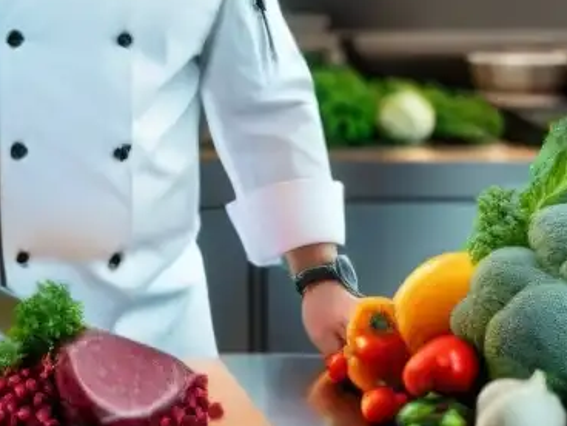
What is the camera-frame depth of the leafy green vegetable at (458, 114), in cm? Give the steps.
Edge pixels: (423, 85), (501, 136)
Physical span across the line of sight ≈ 19.4 cm
Apparent span = √((501 - 423)² + (136 - 85)²) = 93 px
Focal length ≈ 1750 px
Depth = focal length · physical span / apparent span = 1750 · 19.4 / 93 = 365.1 cm
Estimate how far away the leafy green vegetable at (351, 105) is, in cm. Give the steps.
Edge pixels: (346, 65), (346, 147)
Physical span across the line of sight ≈ 16.5 cm
Apparent span = 147 - 65 = 82 px
Depth = focal length · physical span / apparent span = 1750 · 16.5 / 82 = 352.1 cm
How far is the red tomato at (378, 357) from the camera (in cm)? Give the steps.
Edge pixels: (347, 354), (409, 354)
Physical span across the line of sight ≈ 5.8 cm
Apparent span = 409 - 347 = 62 px
Depth = focal length · physical span / apparent span = 1750 · 5.8 / 62 = 163.7 cm
